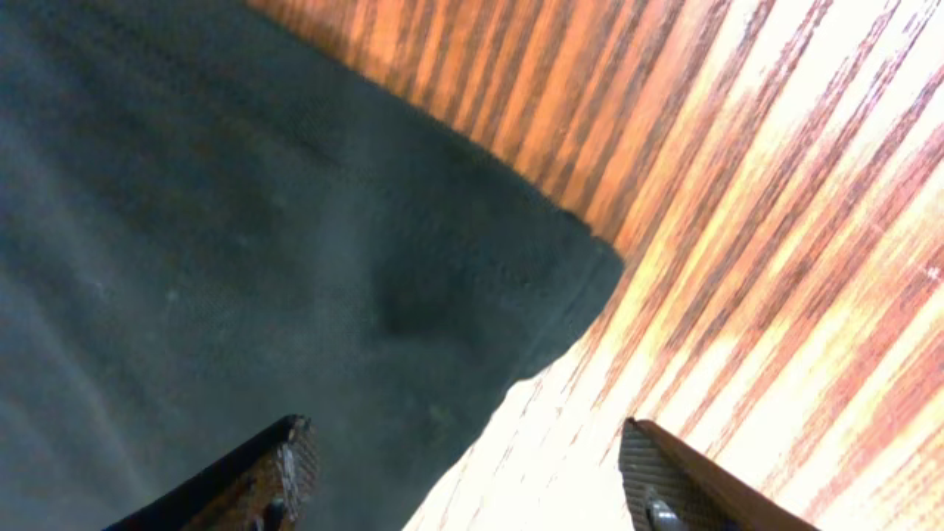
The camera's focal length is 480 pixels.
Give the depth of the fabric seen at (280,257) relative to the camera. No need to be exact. roughly 11 cm
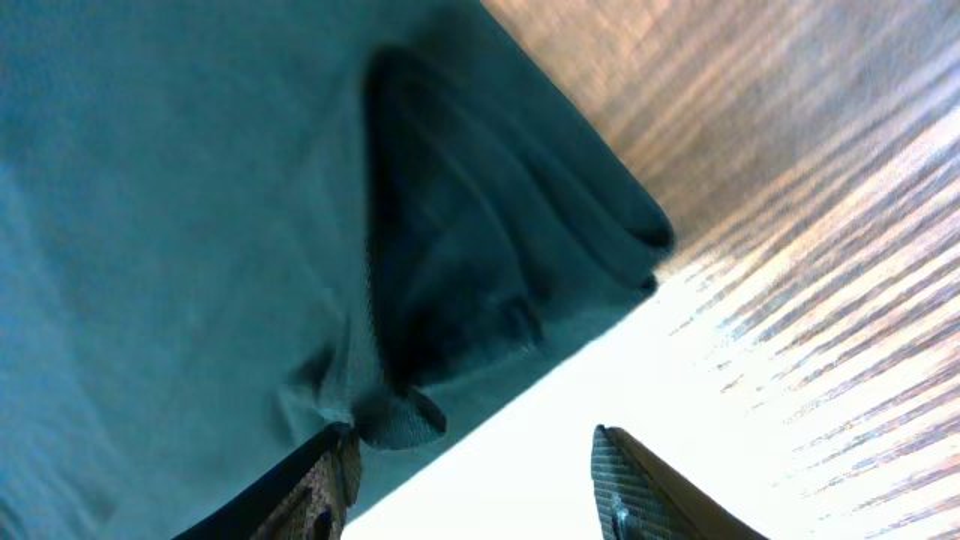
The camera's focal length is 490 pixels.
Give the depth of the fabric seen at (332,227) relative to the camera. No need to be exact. roughly 15 cm
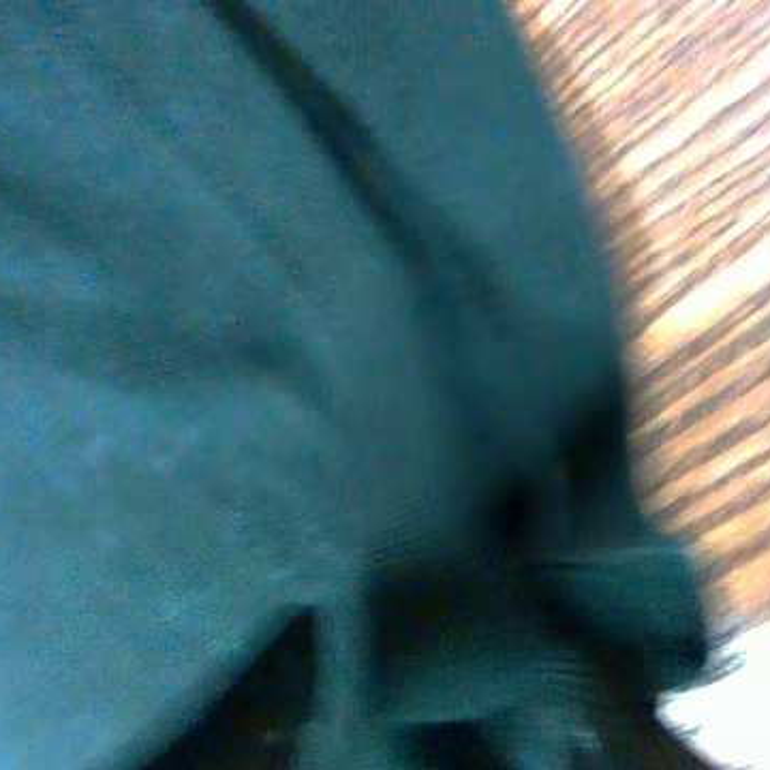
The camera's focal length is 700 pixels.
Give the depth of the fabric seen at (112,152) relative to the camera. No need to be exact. roughly 10 cm
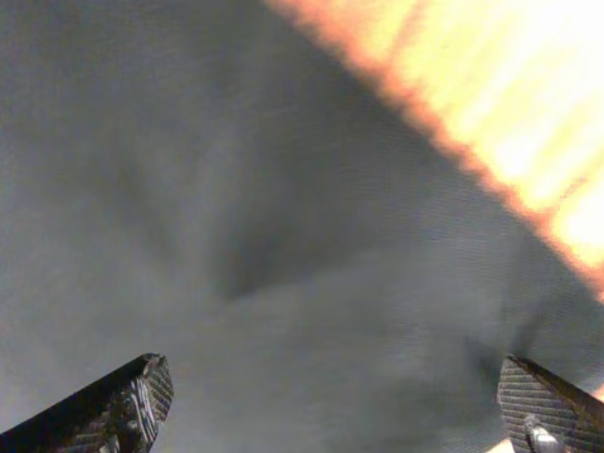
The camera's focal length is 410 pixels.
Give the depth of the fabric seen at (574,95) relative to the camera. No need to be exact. roughly 8 cm
